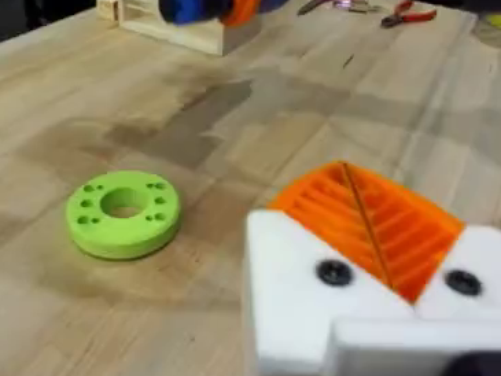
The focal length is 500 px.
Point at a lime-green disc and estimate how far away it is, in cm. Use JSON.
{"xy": [122, 209], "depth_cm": 41.1}
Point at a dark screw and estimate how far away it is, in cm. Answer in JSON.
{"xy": [332, 271], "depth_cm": 11.4}
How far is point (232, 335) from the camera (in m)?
0.323
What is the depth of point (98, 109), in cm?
55.2
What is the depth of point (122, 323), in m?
0.326
